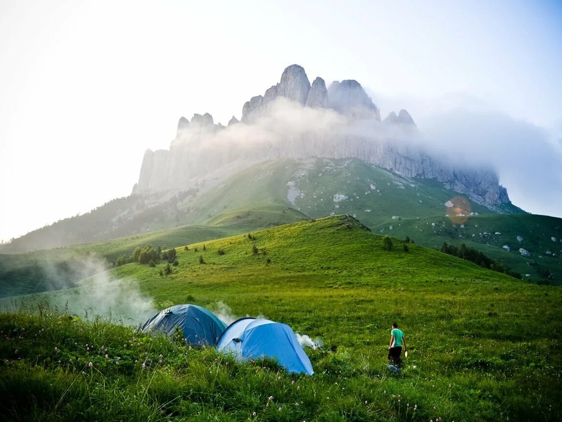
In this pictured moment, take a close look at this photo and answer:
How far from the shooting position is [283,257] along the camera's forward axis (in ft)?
208

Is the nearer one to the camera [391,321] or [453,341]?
[453,341]

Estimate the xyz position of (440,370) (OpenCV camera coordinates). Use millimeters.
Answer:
(7606, 7631, 13553)

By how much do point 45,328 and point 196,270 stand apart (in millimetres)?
55379

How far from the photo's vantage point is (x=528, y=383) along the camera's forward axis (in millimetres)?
11516

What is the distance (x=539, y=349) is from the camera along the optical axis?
53.2ft

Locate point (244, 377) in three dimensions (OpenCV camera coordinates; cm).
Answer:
(-88, 409, 717)

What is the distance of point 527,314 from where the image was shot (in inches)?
947

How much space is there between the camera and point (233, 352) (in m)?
10.6

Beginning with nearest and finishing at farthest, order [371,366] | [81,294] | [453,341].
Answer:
[371,366] < [453,341] < [81,294]

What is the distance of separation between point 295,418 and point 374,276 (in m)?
44.4

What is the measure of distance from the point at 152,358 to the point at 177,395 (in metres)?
2.36

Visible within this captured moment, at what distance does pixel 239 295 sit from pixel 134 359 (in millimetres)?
32035

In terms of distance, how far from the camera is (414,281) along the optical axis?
42.8 metres

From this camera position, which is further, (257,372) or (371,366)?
(371,366)

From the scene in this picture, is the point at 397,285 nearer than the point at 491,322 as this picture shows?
No

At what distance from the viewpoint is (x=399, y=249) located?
63570mm

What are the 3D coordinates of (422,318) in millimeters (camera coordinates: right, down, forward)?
(12059, 9256, 24303)

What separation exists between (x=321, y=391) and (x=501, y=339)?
61.2 feet

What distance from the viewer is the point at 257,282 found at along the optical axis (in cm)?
4845

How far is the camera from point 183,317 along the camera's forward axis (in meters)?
15.6

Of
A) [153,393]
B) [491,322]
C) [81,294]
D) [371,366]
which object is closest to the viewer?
[153,393]

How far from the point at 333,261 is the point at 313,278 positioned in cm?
1044
